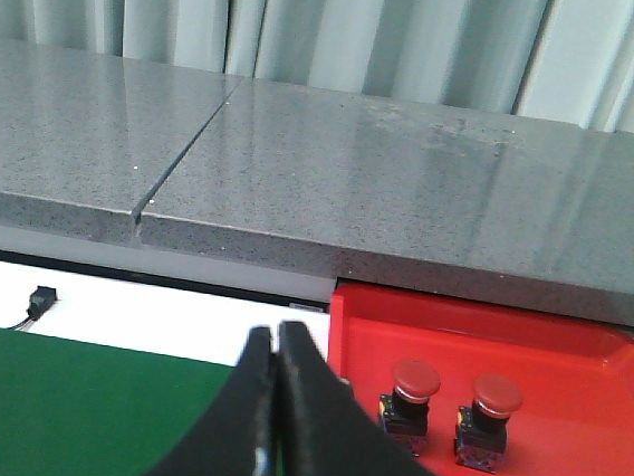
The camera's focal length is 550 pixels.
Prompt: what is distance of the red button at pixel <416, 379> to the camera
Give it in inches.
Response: 17.4 inches.

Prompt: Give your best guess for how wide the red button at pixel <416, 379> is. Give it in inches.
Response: 1.4 inches.

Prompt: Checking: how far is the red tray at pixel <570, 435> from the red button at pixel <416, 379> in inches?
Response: 7.2 inches.

